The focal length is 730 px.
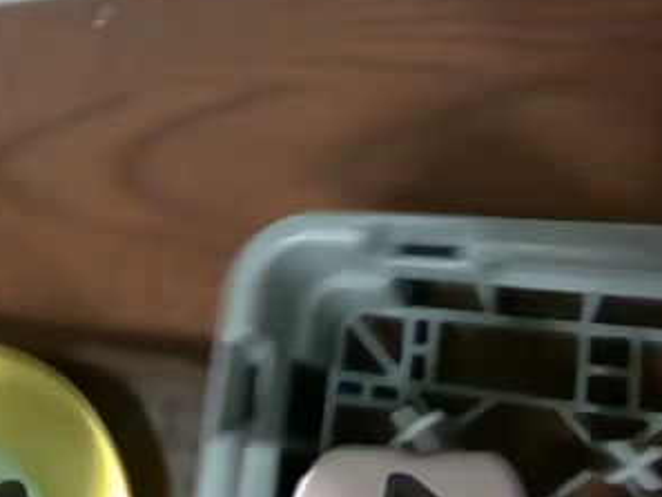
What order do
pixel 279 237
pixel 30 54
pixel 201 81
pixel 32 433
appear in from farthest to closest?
pixel 30 54, pixel 201 81, pixel 32 433, pixel 279 237

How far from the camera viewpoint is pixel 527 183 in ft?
1.007

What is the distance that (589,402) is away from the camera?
267mm

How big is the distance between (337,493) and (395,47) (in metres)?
0.209

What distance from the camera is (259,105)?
0.345 m

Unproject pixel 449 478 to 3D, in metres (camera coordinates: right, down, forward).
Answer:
(0.030, 0.060, 0.197)

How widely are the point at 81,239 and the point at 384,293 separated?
17.0cm

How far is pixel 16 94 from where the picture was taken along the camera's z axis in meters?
0.387

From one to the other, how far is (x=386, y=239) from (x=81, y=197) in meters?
0.200

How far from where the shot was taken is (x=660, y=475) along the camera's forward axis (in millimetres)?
259

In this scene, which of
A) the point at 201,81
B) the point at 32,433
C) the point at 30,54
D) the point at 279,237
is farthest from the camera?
the point at 30,54

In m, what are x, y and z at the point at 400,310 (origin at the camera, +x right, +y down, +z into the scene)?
(0.025, 0.024, 0.287)

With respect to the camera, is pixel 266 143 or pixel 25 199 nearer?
pixel 266 143

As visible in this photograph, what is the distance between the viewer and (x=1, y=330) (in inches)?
13.82

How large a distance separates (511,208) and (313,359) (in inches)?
4.00

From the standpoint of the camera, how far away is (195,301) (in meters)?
0.329

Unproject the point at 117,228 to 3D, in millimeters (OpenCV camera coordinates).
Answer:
(-107, -10, 349)

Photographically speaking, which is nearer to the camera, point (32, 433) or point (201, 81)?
point (32, 433)

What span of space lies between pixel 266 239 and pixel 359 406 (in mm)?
94

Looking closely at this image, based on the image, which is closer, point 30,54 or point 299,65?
point 299,65

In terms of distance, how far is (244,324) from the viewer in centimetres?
21.9

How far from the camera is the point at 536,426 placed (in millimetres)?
272

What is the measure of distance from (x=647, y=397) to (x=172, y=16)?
27.4cm
